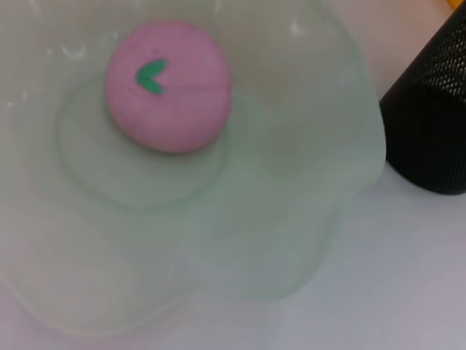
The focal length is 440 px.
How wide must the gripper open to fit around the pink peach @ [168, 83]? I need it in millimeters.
around 61 mm
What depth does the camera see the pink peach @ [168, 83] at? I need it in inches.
around 8.2 in
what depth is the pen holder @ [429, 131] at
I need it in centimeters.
around 23.5 cm
